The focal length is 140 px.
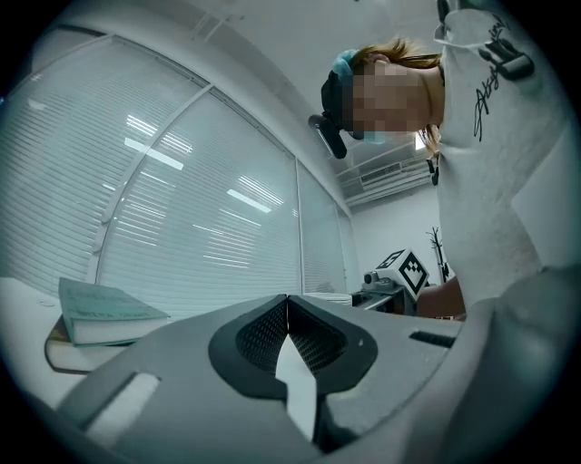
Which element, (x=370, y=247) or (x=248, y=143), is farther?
(x=370, y=247)

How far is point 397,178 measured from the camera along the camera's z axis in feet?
7.767

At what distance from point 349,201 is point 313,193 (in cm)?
181.0

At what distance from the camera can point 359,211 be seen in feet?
10.535

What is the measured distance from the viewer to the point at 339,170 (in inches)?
114.19

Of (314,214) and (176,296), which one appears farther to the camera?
(314,214)

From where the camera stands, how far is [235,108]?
2.984 feet

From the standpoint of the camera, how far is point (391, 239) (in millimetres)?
2543

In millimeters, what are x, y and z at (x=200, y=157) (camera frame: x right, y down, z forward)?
(-477, -370, 608)

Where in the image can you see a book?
(105, 312)

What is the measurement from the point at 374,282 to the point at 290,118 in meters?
2.338

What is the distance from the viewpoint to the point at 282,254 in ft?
3.047

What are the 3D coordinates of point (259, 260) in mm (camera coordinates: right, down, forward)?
(-176, 196, 760)

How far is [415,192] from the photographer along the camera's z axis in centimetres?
247.4

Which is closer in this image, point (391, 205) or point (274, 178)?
point (274, 178)

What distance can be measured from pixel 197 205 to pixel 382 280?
27.91 inches

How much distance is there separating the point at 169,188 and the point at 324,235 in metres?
1.453

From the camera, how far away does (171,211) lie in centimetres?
45.5
